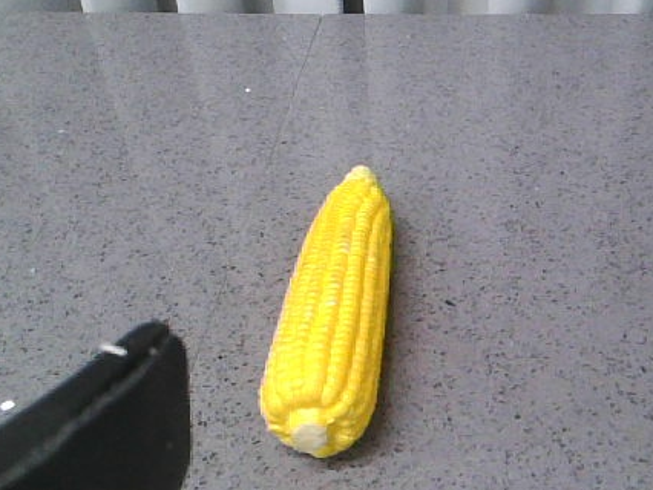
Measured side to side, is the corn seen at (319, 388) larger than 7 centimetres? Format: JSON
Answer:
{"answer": false}
